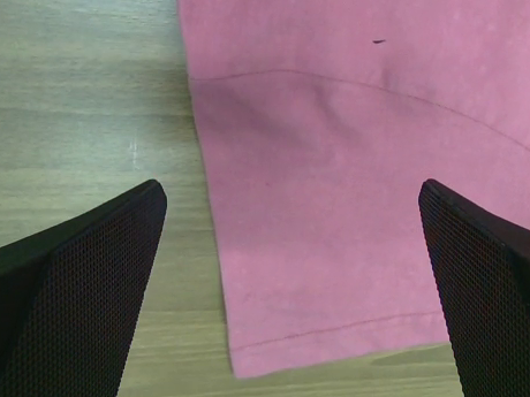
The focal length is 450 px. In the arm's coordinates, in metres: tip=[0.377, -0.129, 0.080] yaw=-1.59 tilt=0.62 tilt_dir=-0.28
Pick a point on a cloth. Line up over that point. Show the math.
Cloth: pixel (406, 18)
Where the gripper would land: (270, 138)
Offset right in the picture ≈ 0.062 m
Offset up in the picture ≈ 0.052 m
Picture right, in the arm's axes = (cos(yaw), sin(yaw)) = (cos(-1.59), sin(-1.59)) = (-0.019, -1.000)
Picture up, in the arm's axes = (-sin(yaw), cos(yaw)) = (1.000, -0.019)
Move = offset right × picture right + offset up × picture up = 0.062 × (-0.019, -1.000) + 0.052 × (1.000, -0.019) = (0.051, -0.063) m
Goal = tip + move = (0.377, -0.129) + (0.051, -0.063) = (0.428, -0.192) m
Length of the move = √(0.051² + (-0.063)²) = 0.081 m
Already lined up (within 0.02 m)? 0.081 ≥ 0.02, so no
